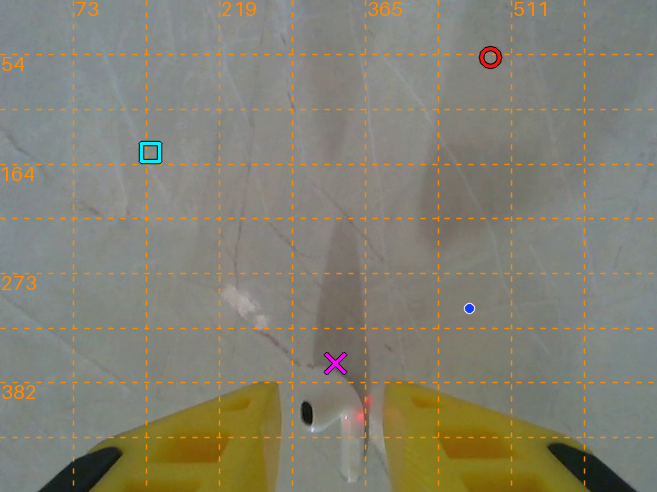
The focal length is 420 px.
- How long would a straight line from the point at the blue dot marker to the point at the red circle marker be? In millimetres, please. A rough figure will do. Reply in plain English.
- The Euclidean distance from the point at the blue dot marker to the point at the red circle marker measures 58 millimetres.
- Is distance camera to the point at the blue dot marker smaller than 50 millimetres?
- No
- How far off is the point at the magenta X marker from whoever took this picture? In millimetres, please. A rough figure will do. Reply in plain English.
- The point at the magenta X marker sits 112 millimetres from the camera.
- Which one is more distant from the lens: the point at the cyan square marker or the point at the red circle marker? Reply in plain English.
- Between the point at the red circle marker and the point at the cyan square marker, the one that lies farther from the camera is the point at the cyan square marker.
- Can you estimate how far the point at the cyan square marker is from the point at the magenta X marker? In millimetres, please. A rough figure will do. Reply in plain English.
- The estimated distance from the point at the cyan square marker to the point at the magenta X marker is 82 millimetres.
